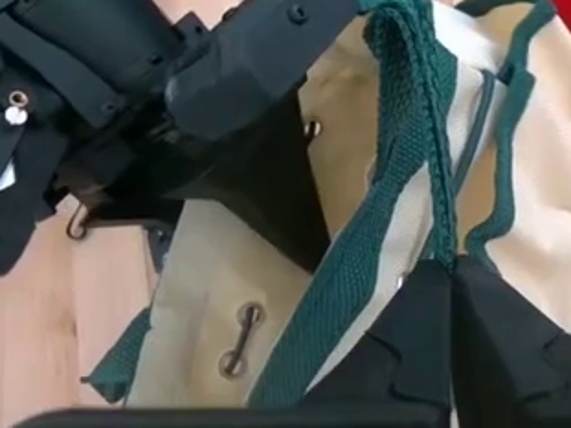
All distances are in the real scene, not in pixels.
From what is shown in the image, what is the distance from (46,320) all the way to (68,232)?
2.14 inches

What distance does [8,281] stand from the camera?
1.315ft

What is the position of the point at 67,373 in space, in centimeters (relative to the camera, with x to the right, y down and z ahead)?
(-12.0, 8.9, 36.6)

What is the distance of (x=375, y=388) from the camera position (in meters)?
0.06

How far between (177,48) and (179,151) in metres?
0.04

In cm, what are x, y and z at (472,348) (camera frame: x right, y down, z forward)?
(2.5, 1.8, 7.9)

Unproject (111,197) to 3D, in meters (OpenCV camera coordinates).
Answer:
(-0.067, -0.007, 0.251)

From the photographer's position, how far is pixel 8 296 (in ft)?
1.30

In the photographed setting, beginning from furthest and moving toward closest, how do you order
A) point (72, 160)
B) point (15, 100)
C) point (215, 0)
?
point (215, 0)
point (72, 160)
point (15, 100)

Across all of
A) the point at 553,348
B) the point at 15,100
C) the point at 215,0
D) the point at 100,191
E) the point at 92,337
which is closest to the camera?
the point at 553,348

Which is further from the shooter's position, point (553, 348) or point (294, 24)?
point (294, 24)

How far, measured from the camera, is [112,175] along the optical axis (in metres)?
0.23

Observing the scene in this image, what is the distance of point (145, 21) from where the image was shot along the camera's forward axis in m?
0.20

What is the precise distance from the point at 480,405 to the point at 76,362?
1.075ft

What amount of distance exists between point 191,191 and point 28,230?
49 millimetres

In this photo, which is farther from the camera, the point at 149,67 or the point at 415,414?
the point at 149,67

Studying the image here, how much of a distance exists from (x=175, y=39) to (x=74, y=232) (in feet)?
0.73

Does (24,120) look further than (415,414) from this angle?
Yes

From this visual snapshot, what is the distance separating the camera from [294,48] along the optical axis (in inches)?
6.22

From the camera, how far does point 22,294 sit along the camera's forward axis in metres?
0.39

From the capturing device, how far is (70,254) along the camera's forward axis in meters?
0.40

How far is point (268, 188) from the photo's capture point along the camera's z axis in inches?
7.87

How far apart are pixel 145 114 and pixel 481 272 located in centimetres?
14.5
